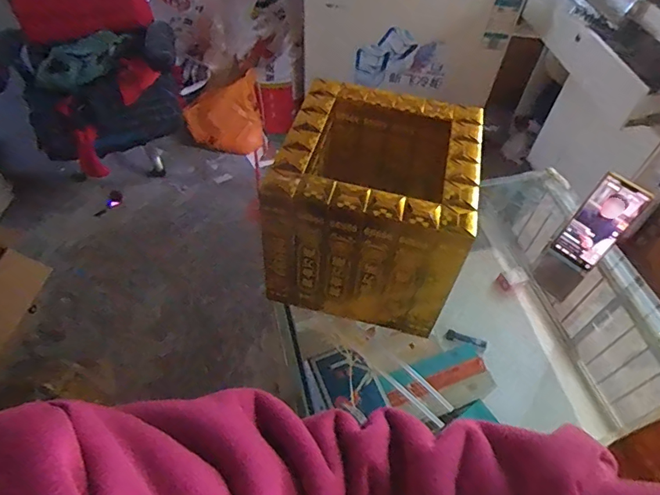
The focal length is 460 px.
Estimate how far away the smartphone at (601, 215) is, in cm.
73.6
